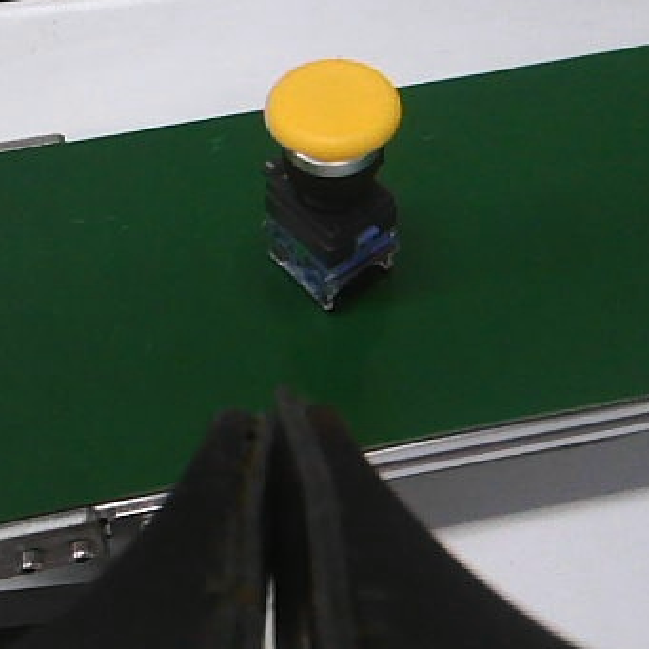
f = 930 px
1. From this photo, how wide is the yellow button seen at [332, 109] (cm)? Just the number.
3.6
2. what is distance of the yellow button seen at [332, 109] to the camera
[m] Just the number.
0.250
